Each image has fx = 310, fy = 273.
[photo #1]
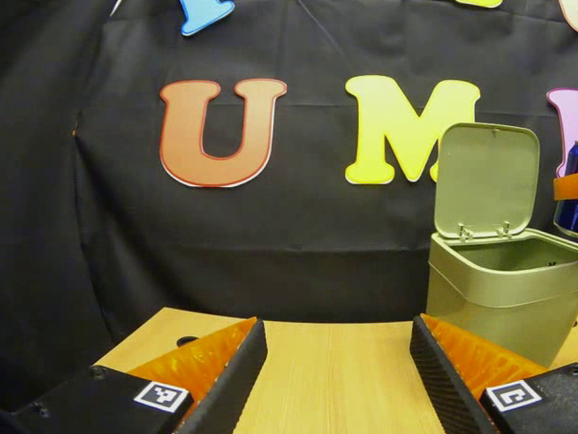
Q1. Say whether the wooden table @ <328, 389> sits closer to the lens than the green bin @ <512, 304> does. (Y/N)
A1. N

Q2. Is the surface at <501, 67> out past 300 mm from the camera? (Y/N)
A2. Y

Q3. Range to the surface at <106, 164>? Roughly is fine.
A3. 649 mm

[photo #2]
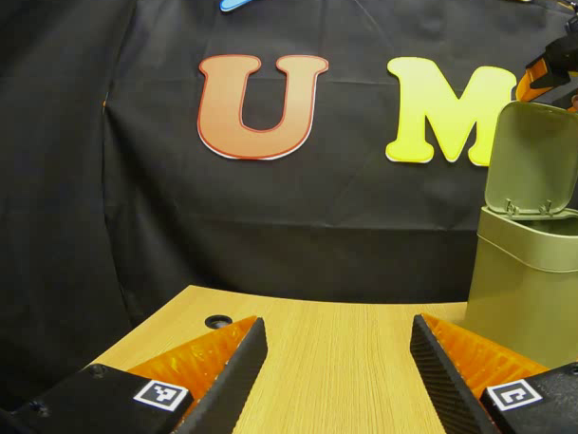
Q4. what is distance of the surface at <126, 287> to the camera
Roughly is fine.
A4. 702 mm

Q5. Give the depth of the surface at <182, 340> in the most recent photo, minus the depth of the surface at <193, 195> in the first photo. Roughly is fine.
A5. -196 mm

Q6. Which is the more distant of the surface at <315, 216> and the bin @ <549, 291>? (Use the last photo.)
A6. The surface at <315, 216>

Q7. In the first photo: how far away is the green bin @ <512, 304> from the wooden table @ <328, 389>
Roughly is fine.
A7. 310 mm

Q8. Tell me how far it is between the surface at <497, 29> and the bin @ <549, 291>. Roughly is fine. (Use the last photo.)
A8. 758 mm

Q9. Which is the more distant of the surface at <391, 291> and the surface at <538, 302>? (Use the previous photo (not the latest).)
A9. The surface at <391, 291>

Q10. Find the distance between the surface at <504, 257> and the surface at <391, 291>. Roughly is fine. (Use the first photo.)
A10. 286 mm

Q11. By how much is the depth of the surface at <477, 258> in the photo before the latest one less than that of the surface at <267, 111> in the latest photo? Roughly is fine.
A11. 224 mm

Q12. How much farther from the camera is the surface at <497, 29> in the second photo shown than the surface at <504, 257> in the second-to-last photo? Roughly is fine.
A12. 106 mm

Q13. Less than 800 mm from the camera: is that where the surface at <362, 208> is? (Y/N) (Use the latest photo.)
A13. Y

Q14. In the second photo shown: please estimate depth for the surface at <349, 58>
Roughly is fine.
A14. 598 mm

